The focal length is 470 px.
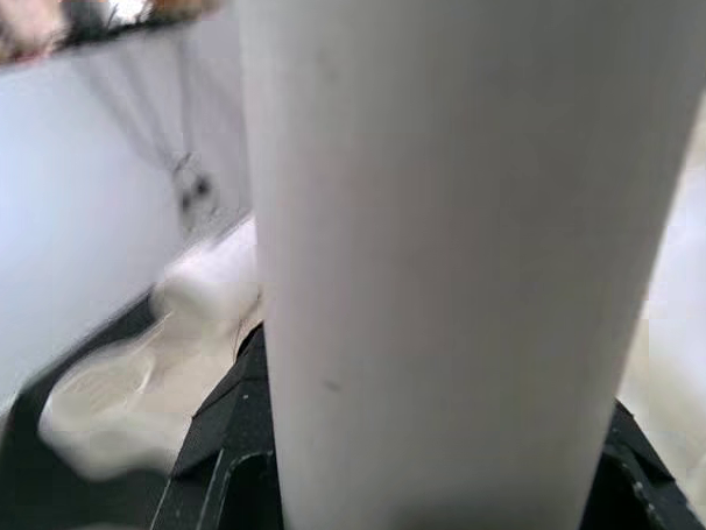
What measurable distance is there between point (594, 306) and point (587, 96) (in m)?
0.02

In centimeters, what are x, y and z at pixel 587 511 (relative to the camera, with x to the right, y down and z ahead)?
(3.1, 3.3, 6.3)

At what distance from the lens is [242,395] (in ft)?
0.22

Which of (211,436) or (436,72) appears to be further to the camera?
(211,436)

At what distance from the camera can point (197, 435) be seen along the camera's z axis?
64 mm

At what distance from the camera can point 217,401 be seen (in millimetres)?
69

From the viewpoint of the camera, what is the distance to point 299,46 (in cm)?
4.4

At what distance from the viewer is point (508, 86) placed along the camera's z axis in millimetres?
41

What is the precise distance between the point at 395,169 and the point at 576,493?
0.05 m

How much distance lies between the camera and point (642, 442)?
0.215ft

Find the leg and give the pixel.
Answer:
[467,252]

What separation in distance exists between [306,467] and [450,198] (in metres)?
0.04

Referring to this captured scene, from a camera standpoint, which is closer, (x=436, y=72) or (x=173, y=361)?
(x=436, y=72)

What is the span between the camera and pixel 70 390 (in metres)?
0.24

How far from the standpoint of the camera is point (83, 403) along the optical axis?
236 millimetres

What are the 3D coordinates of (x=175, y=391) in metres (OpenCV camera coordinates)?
(-0.088, 0.063, 0.233)
